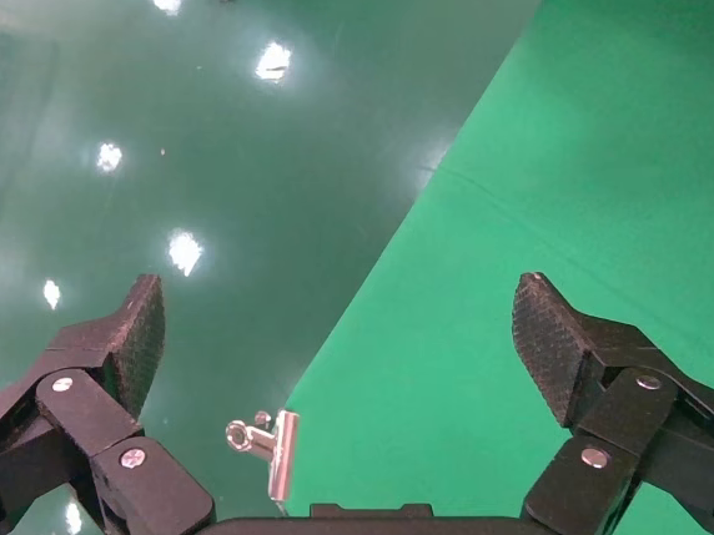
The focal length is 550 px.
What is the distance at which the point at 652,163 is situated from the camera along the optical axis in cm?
30.4

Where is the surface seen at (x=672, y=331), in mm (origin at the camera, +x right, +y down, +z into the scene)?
(164, 33, 299)

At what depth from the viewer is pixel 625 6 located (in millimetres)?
310

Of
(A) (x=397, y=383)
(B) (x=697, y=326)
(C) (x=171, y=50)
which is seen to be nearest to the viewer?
(B) (x=697, y=326)

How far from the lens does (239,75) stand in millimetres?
520

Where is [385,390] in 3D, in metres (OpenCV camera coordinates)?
(0.020, 0.092, 0.410)

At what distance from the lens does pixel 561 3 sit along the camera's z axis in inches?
13.05

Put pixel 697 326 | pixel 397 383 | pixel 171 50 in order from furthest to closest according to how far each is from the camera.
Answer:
pixel 171 50, pixel 397 383, pixel 697 326

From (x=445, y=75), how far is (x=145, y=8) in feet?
1.42

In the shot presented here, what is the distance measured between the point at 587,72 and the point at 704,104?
0.06 metres

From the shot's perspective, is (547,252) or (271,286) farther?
(271,286)

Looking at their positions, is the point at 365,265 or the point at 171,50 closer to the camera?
the point at 365,265

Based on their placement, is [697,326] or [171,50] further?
[171,50]

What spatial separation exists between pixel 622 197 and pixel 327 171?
222 mm

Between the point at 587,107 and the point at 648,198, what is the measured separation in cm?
6.3

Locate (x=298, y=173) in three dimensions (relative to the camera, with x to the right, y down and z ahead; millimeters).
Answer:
(-51, -81, 470)

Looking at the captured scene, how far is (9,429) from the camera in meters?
0.09

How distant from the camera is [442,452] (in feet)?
1.25

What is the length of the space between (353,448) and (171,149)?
37.8cm

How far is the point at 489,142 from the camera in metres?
0.36

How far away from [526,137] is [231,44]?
32.4 centimetres

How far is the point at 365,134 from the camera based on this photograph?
42.6 cm

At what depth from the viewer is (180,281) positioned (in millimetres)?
577
